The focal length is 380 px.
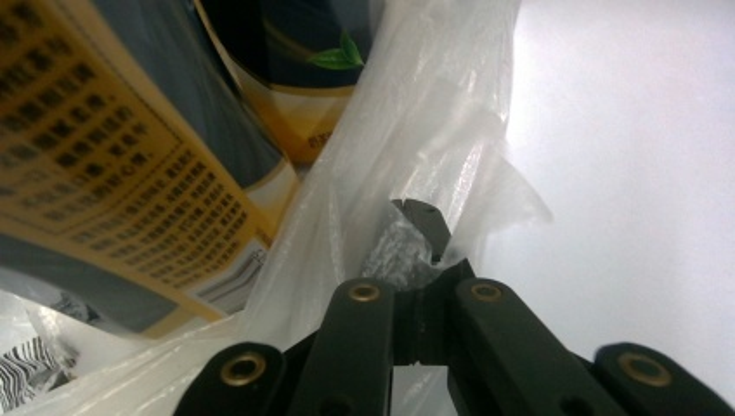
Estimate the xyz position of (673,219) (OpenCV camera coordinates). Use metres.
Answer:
(0.099, 0.004, 0.120)

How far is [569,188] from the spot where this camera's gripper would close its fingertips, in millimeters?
62

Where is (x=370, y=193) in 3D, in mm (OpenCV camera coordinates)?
(1, -4, 102)

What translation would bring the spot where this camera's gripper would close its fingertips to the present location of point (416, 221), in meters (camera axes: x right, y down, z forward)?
(0.002, -0.004, -0.022)

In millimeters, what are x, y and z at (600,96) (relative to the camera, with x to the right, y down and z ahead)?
(89, -43, 142)

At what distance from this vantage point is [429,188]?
105 millimetres

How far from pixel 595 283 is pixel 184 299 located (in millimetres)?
113

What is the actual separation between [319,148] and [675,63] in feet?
0.480

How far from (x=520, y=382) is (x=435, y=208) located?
0.168 ft

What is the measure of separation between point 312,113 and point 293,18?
0.029m

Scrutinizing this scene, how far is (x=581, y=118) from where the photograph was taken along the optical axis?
13.8 cm

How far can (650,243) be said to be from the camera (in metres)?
0.118

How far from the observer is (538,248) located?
4.06 inches

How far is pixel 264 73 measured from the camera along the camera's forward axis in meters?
0.094

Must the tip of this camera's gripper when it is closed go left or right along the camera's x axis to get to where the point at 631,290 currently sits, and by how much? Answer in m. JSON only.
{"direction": "right", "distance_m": 0.070}

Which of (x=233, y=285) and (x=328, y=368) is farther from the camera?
(x=233, y=285)

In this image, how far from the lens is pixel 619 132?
5.31 inches

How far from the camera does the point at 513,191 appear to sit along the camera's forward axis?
10.6 cm

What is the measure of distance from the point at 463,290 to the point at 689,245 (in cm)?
9.4

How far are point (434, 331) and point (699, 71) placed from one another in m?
0.153

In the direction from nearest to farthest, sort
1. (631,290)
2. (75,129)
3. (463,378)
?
1. (75,129)
2. (463,378)
3. (631,290)

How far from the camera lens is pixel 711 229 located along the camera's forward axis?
11.8cm

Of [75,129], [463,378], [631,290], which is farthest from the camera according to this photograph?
[631,290]

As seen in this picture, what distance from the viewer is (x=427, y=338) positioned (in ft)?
0.255

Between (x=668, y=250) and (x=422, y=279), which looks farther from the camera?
(x=668, y=250)

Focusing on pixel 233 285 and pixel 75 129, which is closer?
pixel 75 129

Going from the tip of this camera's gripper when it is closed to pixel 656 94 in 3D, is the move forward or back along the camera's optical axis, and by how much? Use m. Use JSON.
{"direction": "forward", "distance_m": 0.027}
